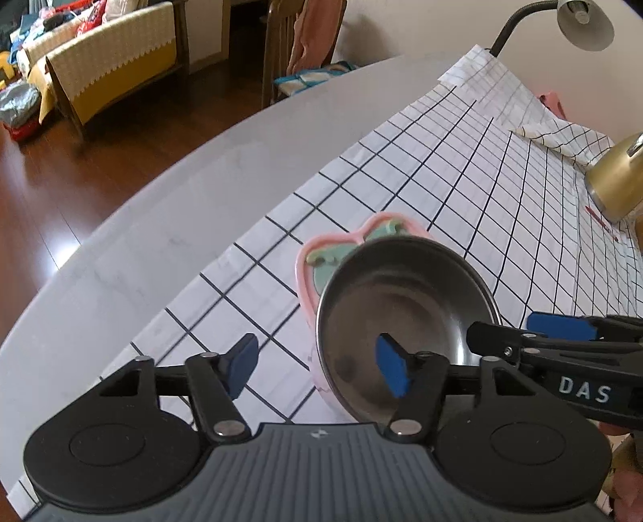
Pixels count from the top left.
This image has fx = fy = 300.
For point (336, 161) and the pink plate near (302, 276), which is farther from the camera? point (336, 161)
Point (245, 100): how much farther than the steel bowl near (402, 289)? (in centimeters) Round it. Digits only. 134
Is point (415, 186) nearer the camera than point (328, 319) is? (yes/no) no
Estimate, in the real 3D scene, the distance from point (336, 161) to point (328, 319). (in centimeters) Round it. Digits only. 21
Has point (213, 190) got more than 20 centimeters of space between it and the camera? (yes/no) yes
